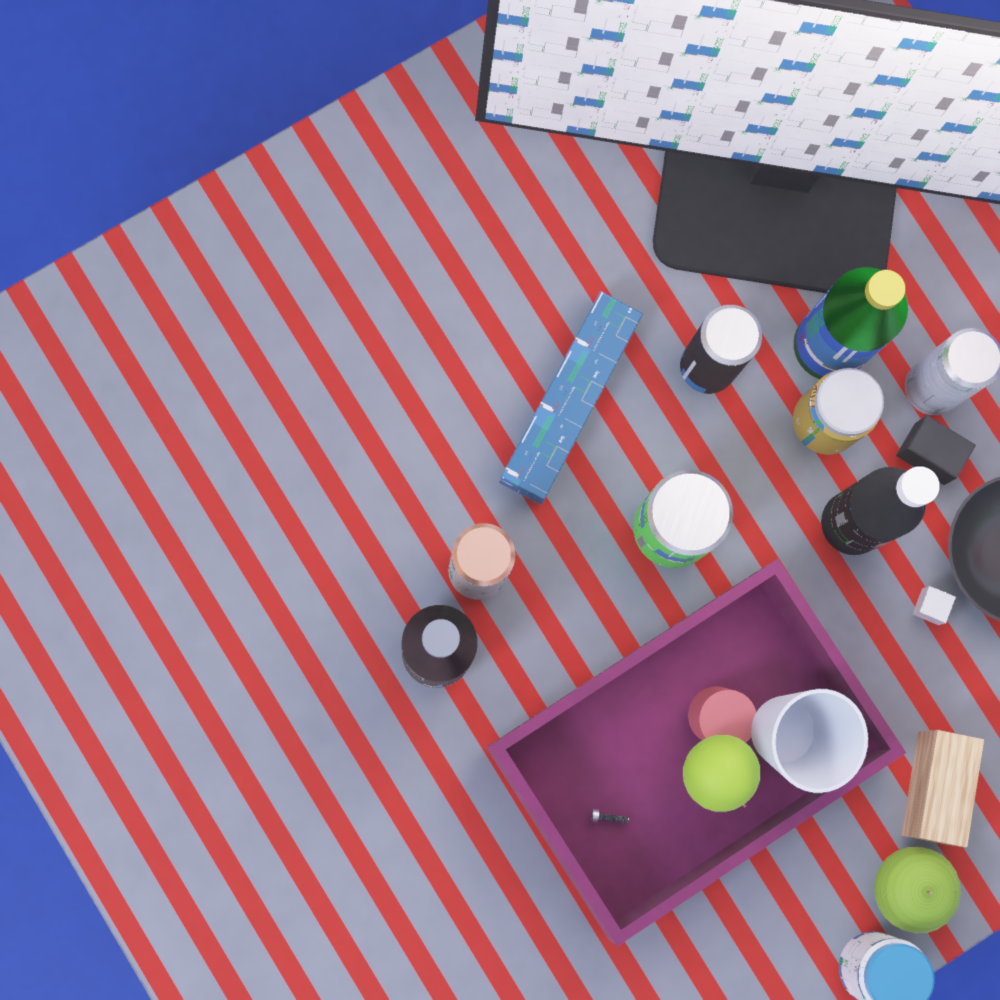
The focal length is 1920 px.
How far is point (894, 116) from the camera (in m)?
1.544
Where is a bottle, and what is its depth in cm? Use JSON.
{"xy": [438, 645], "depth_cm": 153.9}
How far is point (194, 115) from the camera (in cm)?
248.6
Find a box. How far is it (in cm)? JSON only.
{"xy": [570, 398], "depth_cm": 172.5}
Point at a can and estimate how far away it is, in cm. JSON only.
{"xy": [481, 561], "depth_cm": 160.1}
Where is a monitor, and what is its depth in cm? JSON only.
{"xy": [763, 113], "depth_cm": 158.0}
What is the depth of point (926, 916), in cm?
164.8
